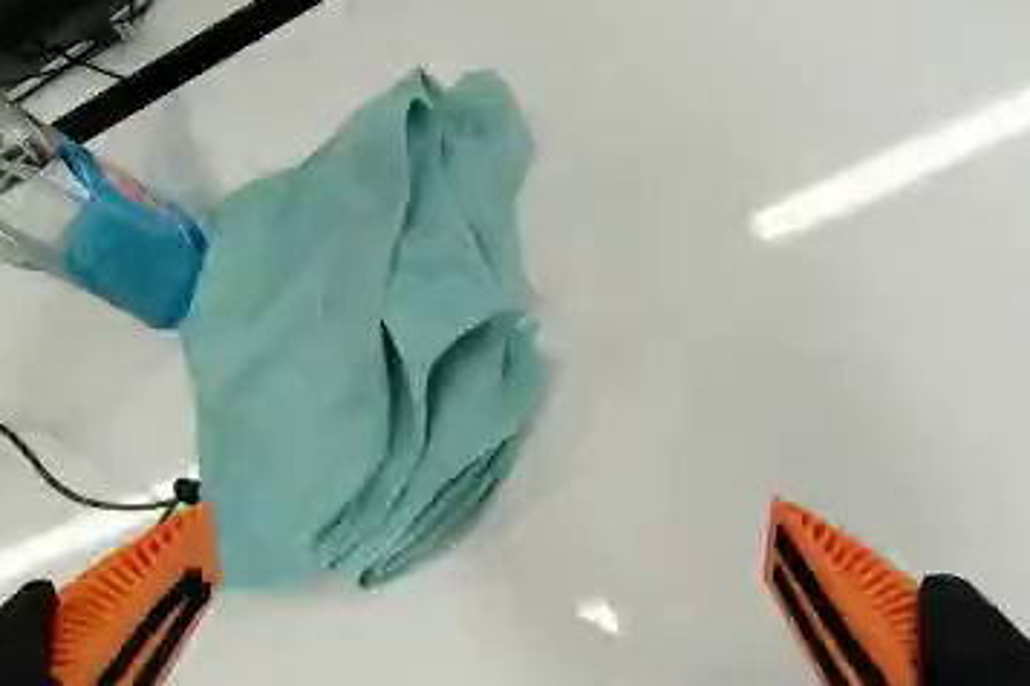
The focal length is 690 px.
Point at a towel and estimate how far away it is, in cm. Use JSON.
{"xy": [373, 344], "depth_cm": 32.2}
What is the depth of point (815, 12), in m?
0.348
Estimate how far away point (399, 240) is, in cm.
33.4
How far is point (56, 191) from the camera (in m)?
0.308
